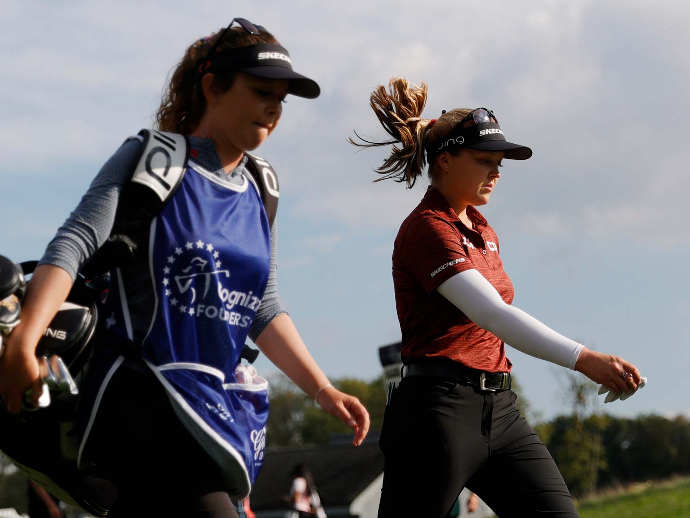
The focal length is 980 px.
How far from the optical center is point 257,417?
290 centimetres

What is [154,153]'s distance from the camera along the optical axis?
276cm

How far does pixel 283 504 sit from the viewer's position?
143 feet

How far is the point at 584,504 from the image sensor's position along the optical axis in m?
30.9

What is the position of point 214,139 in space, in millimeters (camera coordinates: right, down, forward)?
(-402, -368, 3010)

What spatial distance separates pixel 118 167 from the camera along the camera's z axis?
273 cm

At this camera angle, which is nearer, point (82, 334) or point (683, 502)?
point (82, 334)

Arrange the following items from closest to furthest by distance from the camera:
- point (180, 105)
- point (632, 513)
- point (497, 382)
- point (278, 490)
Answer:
point (180, 105) → point (497, 382) → point (632, 513) → point (278, 490)

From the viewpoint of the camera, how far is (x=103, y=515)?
118 inches

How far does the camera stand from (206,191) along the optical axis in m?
2.86

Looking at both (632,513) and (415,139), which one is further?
(632,513)

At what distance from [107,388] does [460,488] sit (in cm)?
173

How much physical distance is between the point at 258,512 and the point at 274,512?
115 centimetres

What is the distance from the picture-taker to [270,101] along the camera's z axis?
302 cm

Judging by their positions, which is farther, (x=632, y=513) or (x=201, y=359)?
(x=632, y=513)

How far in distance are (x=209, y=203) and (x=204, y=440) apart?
68cm

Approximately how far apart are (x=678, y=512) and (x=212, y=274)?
2270 centimetres

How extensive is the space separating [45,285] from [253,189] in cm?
81

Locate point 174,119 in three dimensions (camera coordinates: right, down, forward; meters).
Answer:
(-0.57, -0.46, 3.23)

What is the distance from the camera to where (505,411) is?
4056 mm

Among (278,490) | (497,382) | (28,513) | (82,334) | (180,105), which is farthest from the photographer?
(278,490)

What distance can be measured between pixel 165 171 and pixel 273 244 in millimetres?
550

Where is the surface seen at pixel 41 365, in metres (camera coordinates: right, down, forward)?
(-0.77, 0.27, 2.46)
